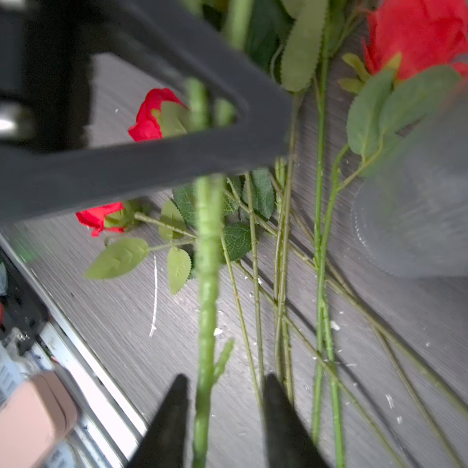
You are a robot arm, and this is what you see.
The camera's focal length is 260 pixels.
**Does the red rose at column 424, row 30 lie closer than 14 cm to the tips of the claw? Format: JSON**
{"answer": false}

